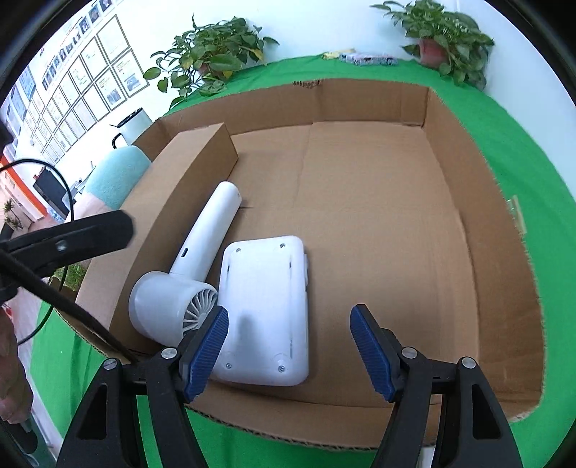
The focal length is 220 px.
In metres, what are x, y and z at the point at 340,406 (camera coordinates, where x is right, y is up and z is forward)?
(0.038, -0.111, 0.123)

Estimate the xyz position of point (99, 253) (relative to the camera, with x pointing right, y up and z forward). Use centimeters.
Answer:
(-9.5, -0.2, 8.2)

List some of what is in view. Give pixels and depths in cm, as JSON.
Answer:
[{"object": "cardboard divider", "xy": [202, 151], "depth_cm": 21.5}]

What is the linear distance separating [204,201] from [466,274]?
27.5 cm

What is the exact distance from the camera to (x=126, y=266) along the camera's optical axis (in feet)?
0.487

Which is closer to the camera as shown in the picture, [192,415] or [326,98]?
[192,415]

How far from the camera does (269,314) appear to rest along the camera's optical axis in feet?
0.468

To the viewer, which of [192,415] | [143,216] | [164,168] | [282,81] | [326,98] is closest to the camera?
[192,415]

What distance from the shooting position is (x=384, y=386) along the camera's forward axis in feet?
0.208

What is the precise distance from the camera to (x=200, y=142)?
22.5cm

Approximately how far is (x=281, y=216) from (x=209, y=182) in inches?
3.79

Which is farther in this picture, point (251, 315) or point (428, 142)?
point (428, 142)

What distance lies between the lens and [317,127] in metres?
0.292

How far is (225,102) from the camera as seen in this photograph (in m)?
0.276

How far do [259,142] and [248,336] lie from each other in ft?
0.918

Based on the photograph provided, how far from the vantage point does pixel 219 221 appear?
20.0cm

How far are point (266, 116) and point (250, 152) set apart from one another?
68 mm

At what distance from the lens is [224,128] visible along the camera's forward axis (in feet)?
0.810
